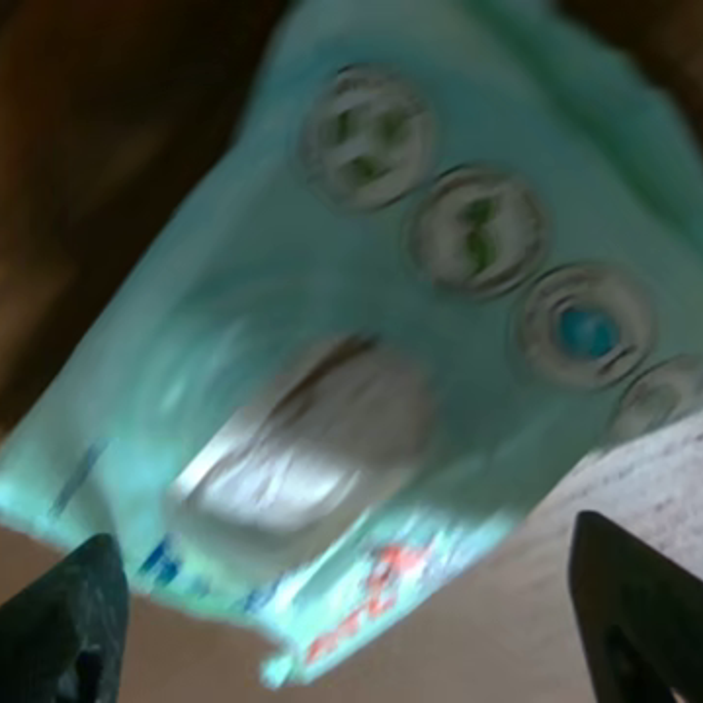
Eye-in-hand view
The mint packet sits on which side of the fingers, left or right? right
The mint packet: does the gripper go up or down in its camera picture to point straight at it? up
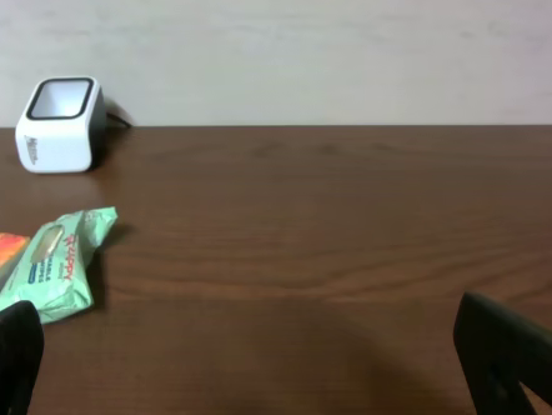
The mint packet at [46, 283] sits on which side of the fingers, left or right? left
